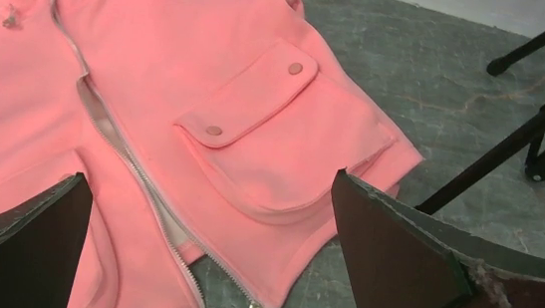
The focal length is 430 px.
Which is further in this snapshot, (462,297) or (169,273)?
(169,273)

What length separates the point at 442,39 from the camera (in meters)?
0.59

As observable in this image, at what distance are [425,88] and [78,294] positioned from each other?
437 millimetres

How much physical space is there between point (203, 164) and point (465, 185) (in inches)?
9.12

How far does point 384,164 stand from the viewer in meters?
0.40

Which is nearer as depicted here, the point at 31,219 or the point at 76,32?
the point at 31,219

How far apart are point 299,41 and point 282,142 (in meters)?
0.13

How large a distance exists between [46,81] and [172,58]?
0.507 feet

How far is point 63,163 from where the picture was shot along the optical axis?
16.42 inches

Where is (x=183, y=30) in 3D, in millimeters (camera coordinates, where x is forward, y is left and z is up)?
(523, 111, 154)

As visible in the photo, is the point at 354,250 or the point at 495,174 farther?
the point at 495,174

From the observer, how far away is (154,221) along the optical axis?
397 mm

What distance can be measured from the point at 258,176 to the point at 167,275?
0.12 metres

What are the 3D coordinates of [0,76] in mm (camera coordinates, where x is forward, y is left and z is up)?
(478, 329, 94)

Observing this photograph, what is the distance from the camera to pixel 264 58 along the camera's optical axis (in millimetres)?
483

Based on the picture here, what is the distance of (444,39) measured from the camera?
58.9 centimetres

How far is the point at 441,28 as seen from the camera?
0.60m

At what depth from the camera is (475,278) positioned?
75 millimetres

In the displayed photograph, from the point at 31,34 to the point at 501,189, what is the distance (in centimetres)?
57.2

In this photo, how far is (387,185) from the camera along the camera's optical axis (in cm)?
39.4

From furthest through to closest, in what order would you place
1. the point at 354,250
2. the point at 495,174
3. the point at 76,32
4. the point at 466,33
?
the point at 466,33, the point at 76,32, the point at 495,174, the point at 354,250

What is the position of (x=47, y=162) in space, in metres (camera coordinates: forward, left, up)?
(0.416, 0.231, -0.010)

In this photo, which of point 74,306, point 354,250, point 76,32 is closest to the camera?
point 354,250
